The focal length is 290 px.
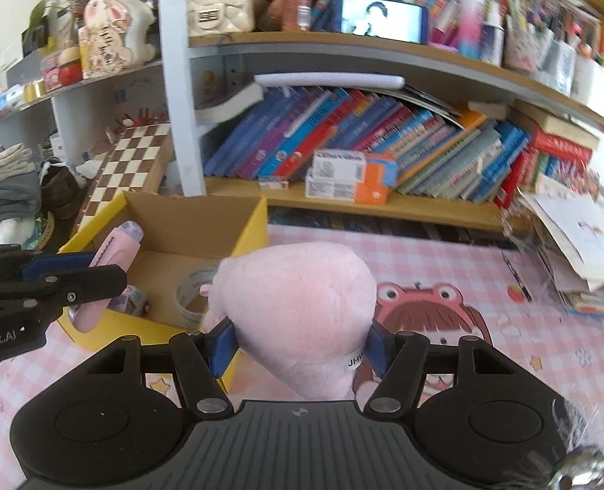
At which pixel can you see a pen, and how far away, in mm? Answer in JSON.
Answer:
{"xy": [516, 277], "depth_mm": 424}

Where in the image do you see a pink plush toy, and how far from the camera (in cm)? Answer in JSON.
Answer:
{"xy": [300, 299], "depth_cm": 11.4}

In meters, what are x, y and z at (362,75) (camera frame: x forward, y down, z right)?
(0.352, -0.234, 0.084)

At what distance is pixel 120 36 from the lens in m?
0.32

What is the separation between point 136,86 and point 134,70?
1.022ft

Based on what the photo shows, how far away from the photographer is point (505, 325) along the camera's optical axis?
345 millimetres

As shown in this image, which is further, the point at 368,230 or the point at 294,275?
the point at 368,230

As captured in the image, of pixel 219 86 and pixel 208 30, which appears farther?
pixel 219 86

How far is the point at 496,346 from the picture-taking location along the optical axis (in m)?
0.32

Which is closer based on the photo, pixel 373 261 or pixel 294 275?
pixel 294 275

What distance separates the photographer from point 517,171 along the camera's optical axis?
18.54 inches

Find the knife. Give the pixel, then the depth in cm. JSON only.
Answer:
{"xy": [110, 263], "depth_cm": 14.6}

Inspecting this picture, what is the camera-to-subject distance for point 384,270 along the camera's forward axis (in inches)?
17.34

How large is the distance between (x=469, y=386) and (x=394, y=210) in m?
0.48

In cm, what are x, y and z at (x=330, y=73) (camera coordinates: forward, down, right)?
(35.6, -23.6, 3.9)

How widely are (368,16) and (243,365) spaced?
526 millimetres

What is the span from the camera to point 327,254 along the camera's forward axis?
126mm

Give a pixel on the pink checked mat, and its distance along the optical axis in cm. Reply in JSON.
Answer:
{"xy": [446, 255], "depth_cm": 46.9}

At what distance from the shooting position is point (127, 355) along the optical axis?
71 millimetres

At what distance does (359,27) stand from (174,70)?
299 mm

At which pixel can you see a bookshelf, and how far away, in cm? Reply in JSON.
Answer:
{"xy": [347, 145], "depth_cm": 51.5}

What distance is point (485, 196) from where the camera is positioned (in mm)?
531
